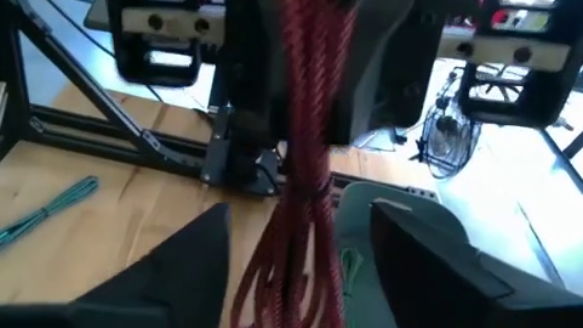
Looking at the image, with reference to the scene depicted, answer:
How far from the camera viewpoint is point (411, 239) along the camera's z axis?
0.084 meters

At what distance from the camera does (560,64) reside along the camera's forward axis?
0.153 m

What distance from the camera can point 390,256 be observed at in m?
0.095

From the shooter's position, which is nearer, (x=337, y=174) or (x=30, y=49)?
(x=30, y=49)

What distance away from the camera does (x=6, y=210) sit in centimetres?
51.8

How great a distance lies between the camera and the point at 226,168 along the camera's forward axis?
66.7 cm

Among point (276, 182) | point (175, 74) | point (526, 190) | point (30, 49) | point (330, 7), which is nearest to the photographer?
point (330, 7)

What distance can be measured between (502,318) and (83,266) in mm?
542

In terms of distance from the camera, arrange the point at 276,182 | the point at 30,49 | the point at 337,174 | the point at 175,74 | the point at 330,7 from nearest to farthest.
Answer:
the point at 330,7, the point at 175,74, the point at 30,49, the point at 276,182, the point at 337,174

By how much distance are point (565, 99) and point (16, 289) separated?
0.552 metres

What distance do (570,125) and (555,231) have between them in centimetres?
155.2

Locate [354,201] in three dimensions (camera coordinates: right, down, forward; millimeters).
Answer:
(93, 55, 599)

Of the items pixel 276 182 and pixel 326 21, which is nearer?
pixel 326 21

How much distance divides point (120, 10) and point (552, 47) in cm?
17.3

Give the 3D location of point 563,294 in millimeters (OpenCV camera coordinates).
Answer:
(43, 20, 65)

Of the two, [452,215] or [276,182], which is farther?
[276,182]

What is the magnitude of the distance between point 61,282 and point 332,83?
51.0cm

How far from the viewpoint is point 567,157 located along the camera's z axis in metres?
3.030

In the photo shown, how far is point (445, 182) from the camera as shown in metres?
2.414

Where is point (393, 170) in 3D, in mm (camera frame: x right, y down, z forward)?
(211, 13, 837)

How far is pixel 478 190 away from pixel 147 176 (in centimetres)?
227.9

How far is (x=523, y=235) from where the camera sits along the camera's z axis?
2.246m

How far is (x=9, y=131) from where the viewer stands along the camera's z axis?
58.9 cm
